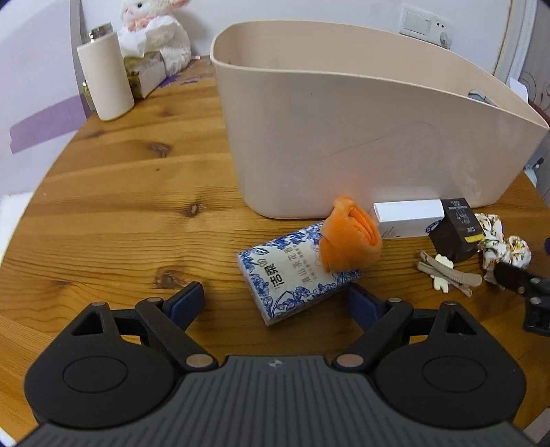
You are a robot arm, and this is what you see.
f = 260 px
Prompt: Which sits in front relative to the camera, the point at <199, 63> or the point at <416, 291>?
Response: The point at <416, 291> is the nearer one.

Prompt: Say the depth of the point at <141, 227>. (in metres) A rough figure will do.
Response: Its depth is about 0.19 meters.

Prompt: How far does the point at <272, 208> lie from the point of view of this shot? (in metres) A rough figure will do.
Response: Close to 0.18 meters.

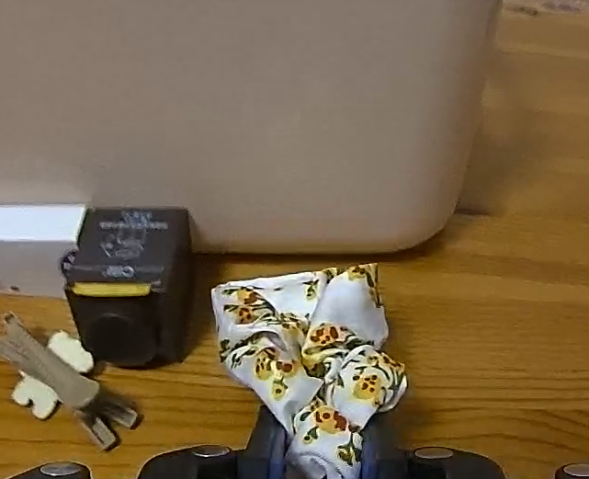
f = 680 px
Prompt: Which sits in front relative to the camera, the point at <527, 334> or the point at <144, 47>?
Response: The point at <144, 47> is the nearer one.

Prompt: Say the depth of the point at <150, 278>. (in metres) A rough figure will do.
Response: Its depth is about 0.20 meters.

Prompt: How far does the point at <67, 458> lie from the point of view of this shot? (in metres) A rough figure will do.
Response: Close to 0.19 meters.

